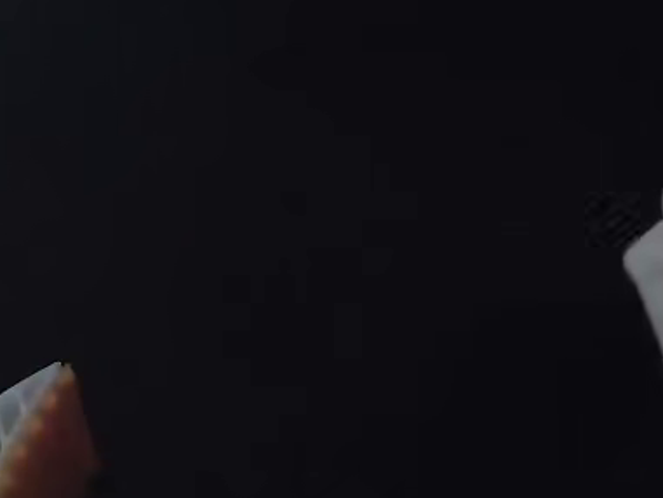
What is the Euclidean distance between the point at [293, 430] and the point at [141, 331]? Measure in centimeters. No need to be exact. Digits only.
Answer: 4
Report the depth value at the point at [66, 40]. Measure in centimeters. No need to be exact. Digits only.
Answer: 26
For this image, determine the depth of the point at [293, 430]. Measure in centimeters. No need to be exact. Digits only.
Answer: 21
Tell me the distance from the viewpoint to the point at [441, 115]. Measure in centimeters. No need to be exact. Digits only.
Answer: 24
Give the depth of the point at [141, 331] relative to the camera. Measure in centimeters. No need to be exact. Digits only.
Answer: 22
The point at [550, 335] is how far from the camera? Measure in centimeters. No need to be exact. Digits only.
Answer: 22
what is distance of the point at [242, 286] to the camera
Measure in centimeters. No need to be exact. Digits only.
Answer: 22
